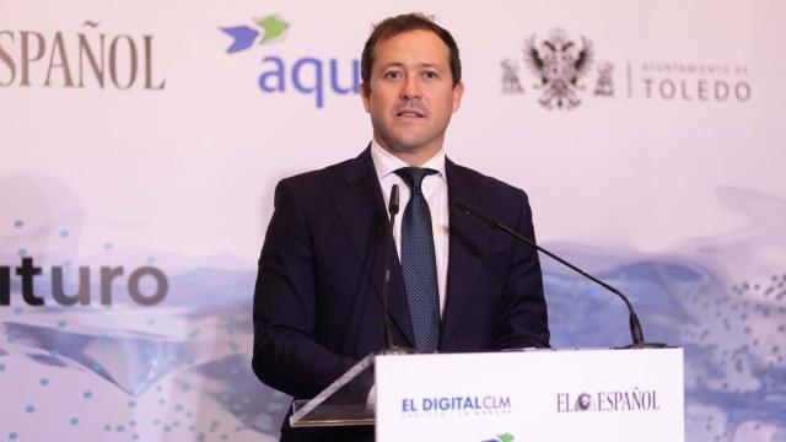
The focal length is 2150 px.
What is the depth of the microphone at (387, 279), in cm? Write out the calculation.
Edges: (392, 186), (403, 353)
True span across the line of sight ≈ 23.7 cm
Span in the image = √((403 - 392)² + (353 - 186)²) = 167 px
Distance = focal length × true span / span in the image = 2150 × 23.7 / 167 = 305.1 cm
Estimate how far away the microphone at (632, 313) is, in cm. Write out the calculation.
Edges: (466, 203), (630, 348)
True span across the line of sight ≈ 32.1 cm
Span in the image = √((630 - 466)² + (348 - 203)²) = 219 px
Distance = focal length × true span / span in the image = 2150 × 32.1 / 219 = 315.1 cm
